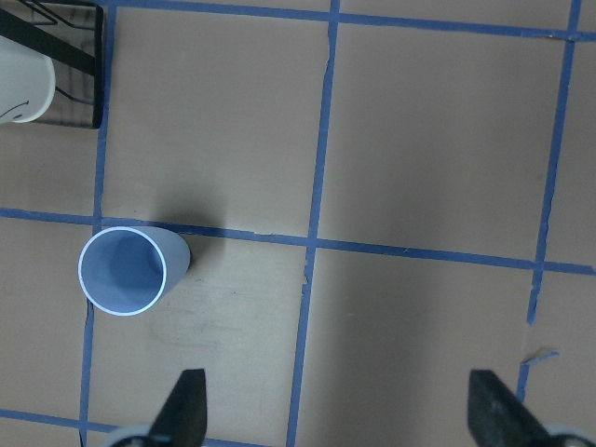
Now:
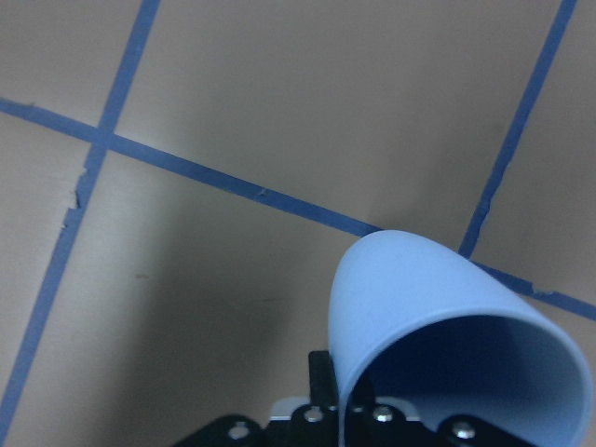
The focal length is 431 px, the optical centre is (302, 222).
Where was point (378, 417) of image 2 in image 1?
on the gripper
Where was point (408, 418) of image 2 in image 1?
on the gripper
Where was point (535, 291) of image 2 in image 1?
out of view
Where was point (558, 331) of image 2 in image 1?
out of view
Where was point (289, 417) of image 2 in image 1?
on the gripper
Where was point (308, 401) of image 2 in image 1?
on the gripper
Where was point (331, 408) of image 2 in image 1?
on the gripper
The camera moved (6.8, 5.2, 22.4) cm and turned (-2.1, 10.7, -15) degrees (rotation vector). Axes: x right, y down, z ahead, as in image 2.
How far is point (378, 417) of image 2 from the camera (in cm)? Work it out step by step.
In image 1: it moves with the camera, so can't triangulate
Depth by eye ≈ 11.2 cm
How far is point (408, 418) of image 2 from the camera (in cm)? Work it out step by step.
In image 1: it moves with the camera, so can't triangulate
Depth by eye ≈ 11.6 cm
